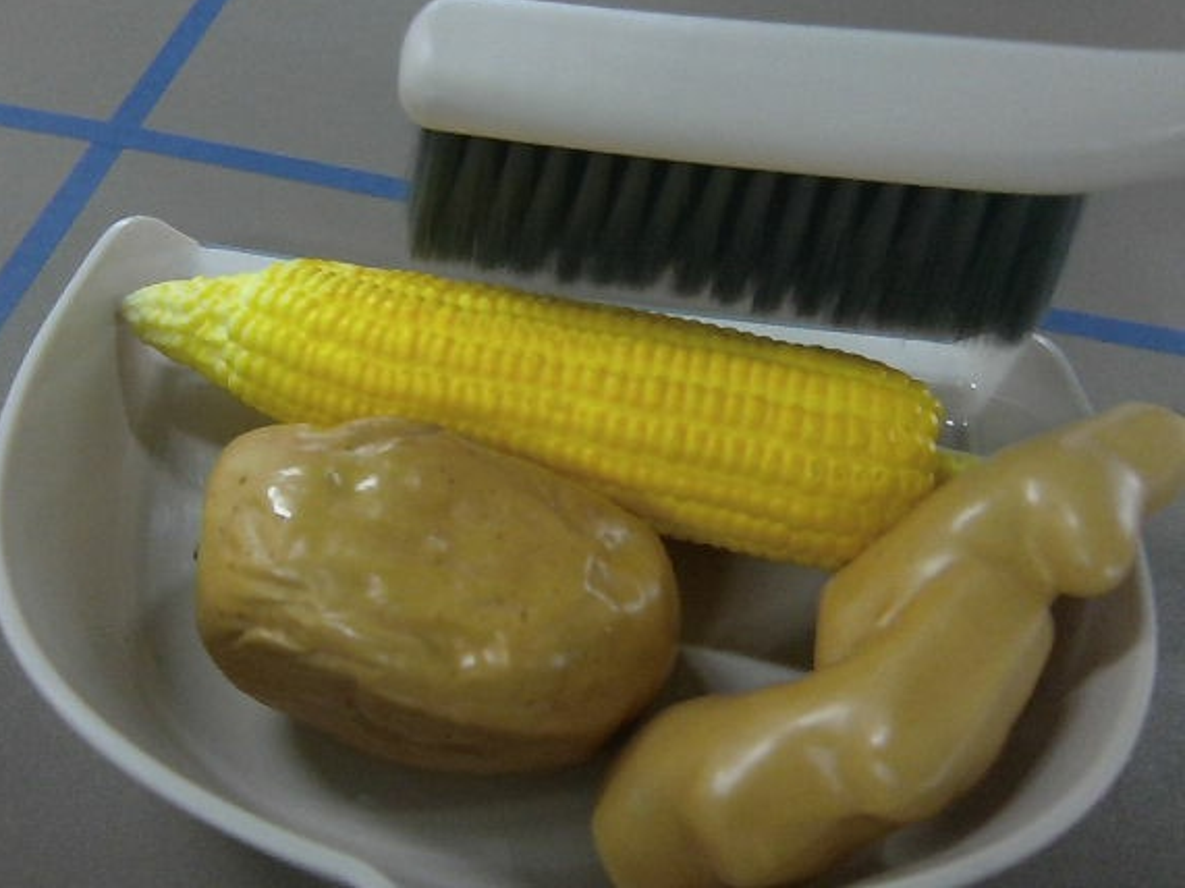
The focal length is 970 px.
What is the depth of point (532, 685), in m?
0.158
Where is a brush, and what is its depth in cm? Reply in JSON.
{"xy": [868, 233], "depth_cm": 18.5}
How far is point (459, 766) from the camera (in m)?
0.169
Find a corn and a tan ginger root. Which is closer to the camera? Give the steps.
Corn: pixel (750, 442), depth ≈ 18.7 cm
Tan ginger root: pixel (754, 789), depth ≈ 14.9 cm
Depths: 14.9 < 18.7
Answer: tan ginger root
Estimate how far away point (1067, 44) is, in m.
0.376
